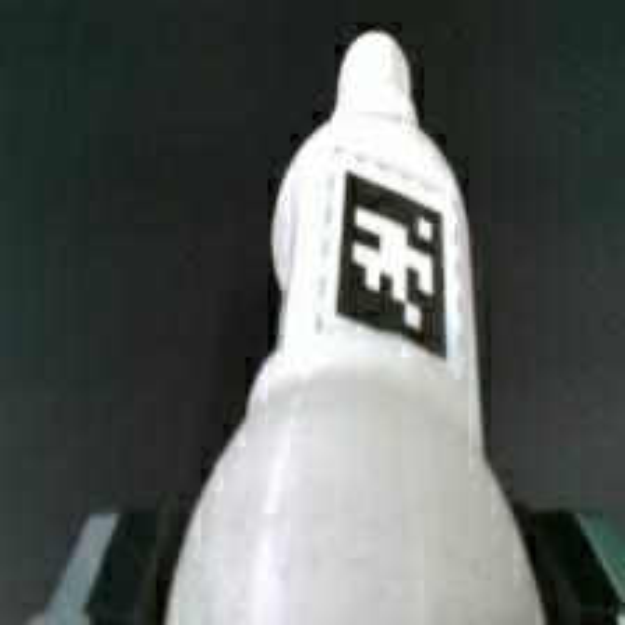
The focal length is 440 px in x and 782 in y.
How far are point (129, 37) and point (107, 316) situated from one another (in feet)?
0.20

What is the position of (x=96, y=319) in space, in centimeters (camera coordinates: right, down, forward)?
(-6.1, 0.2, 12.3)

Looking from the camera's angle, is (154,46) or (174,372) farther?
(154,46)

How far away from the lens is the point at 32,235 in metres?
0.13

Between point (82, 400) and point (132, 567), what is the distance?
0.06 meters

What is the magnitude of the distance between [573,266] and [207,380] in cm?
10.8

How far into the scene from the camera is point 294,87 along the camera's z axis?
5.82 inches

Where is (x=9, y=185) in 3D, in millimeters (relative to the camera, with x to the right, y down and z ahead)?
(-93, -21, 134)

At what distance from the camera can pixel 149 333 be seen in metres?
0.12

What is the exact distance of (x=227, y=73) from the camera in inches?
5.86

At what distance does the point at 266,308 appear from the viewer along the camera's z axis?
0.409ft

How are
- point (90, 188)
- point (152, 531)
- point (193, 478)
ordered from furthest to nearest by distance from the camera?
point (90, 188), point (193, 478), point (152, 531)

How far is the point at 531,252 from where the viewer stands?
0.434 ft

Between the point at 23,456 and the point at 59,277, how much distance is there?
0.097 ft

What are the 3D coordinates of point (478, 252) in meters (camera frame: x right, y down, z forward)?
(0.048, -0.009, 0.132)

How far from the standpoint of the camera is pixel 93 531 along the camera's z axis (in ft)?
0.25

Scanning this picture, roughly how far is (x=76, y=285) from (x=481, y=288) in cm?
11.6

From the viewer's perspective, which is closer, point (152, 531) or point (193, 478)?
point (152, 531)

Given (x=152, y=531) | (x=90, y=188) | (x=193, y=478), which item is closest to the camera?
(x=152, y=531)

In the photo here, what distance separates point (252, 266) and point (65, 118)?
0.07 meters

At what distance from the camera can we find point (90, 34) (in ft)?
0.50

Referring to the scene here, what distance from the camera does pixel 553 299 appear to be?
12.8 cm

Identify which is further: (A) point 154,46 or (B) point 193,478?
(A) point 154,46
